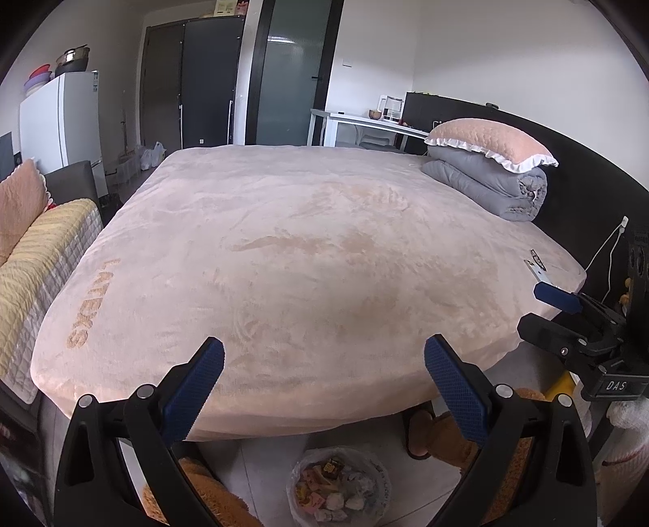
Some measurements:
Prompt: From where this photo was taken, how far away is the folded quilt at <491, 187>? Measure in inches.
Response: Around 37.1 in.

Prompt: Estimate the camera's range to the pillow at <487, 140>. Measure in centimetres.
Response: Around 86.8 cm.

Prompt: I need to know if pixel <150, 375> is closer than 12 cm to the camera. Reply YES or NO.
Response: NO.

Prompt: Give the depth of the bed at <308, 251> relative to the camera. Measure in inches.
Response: Around 21.0 in.

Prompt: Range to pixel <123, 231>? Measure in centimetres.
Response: Around 50.5 cm.

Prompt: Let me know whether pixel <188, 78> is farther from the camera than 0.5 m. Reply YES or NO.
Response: YES.

